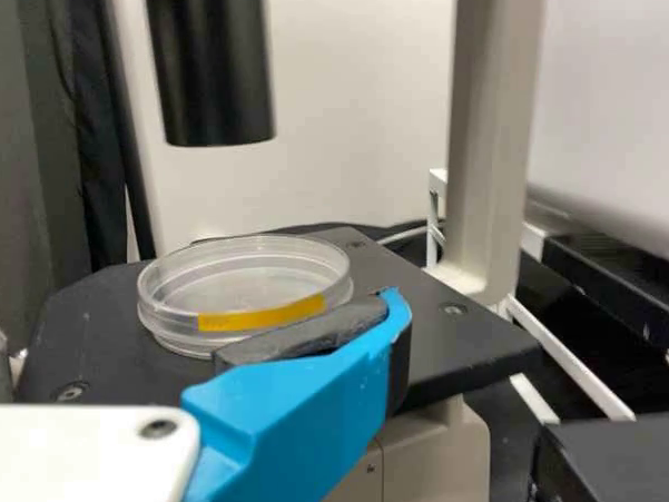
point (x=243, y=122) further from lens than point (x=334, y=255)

No.

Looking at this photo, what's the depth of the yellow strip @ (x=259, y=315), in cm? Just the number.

18.8

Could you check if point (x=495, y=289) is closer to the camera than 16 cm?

No.

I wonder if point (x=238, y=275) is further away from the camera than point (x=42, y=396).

Yes.

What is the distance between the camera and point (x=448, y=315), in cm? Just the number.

22.0

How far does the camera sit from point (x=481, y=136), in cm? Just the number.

25.2

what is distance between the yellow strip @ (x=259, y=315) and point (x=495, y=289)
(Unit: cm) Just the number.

13.4

